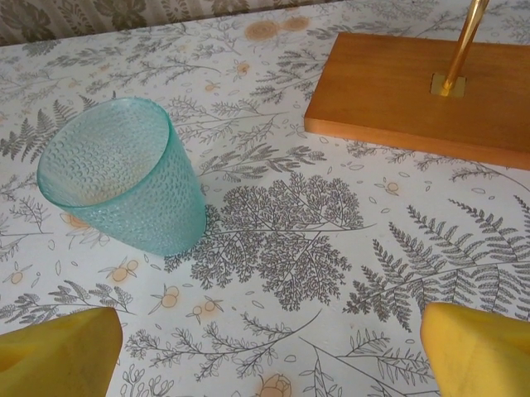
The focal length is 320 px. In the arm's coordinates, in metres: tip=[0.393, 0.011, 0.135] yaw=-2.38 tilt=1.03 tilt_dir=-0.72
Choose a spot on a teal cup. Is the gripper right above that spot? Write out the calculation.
Teal cup: at (114, 167)
Spot straight below the gripper: (302, 366)
Gap right in the image ≈ -0.114 m
Gap up in the image ≈ 0.118 m
Image right, in the arm's axes = (cos(yaw), sin(yaw)) = (cos(-2.38), sin(-2.38)) = (-0.724, -0.690)
Image up, in the arm's axes = (-sin(yaw), cos(yaw)) = (0.690, -0.724)
Move = gap right · image right + gap up · image up = -0.114 · (-0.724, -0.690) + 0.118 · (0.690, -0.724) = (0.164, -0.007) m
New position = tip + move = (0.393, 0.011) + (0.164, -0.007) = (0.557, 0.004) m
Distance to move = √(0.164² + (-0.007)²) = 0.164 m
Lined up (within 0.02 m)? 0.164 ≥ 0.02, so no
